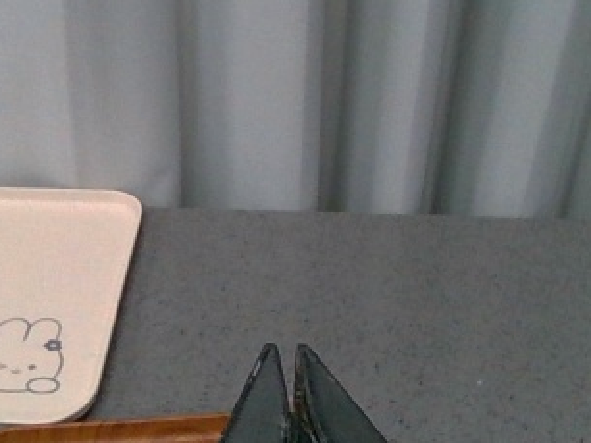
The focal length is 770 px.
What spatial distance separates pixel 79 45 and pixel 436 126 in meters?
0.304

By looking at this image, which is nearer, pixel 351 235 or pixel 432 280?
pixel 432 280

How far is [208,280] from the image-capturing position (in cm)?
59.1

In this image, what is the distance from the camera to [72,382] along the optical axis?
484 millimetres

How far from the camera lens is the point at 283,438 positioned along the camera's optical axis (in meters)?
0.082

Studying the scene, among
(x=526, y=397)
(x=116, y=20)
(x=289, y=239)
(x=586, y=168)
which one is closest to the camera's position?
(x=526, y=397)

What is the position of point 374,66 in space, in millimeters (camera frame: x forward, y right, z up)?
(640, 64, 128)

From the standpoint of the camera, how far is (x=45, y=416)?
0.455 m

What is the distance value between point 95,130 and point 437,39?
286 millimetres

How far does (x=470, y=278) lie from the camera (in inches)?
24.15

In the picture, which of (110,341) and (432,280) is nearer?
(110,341)

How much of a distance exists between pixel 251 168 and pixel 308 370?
57.9 cm

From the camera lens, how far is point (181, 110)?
0.644 m

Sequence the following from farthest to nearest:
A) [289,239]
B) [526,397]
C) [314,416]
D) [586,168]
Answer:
1. [586,168]
2. [289,239]
3. [526,397]
4. [314,416]

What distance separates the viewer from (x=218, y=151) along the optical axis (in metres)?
0.665

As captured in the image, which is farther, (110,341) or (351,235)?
(351,235)

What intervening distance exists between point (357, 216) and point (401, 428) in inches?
9.63

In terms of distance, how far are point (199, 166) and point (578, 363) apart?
1.105 ft

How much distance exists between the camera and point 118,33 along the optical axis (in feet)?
1.910

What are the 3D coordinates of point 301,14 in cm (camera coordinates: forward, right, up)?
(58.7, 0.4, 15.9)

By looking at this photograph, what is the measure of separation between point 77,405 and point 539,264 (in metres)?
0.376

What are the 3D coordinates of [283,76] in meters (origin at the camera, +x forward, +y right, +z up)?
(0.616, -0.010, 0.117)

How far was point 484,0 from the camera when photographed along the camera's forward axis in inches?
24.81
